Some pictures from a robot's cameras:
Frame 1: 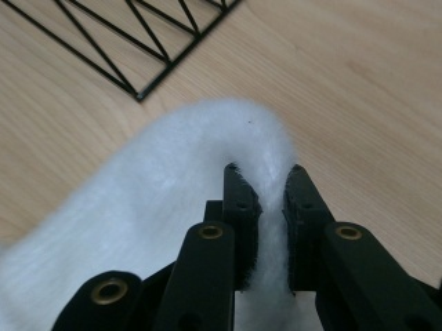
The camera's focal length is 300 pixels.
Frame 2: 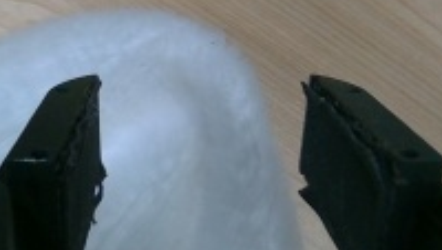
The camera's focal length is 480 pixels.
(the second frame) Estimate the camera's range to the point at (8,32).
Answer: Approximately 6.9 inches.
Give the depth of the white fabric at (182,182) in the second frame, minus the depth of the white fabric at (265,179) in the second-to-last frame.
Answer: 3.0 inches.
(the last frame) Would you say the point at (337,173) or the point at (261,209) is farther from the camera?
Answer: The point at (261,209).
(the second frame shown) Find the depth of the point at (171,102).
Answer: Approximately 7.2 inches.
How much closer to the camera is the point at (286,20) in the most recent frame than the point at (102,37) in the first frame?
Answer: 1.2 inches.
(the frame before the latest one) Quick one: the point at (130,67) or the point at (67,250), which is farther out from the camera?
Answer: The point at (130,67).
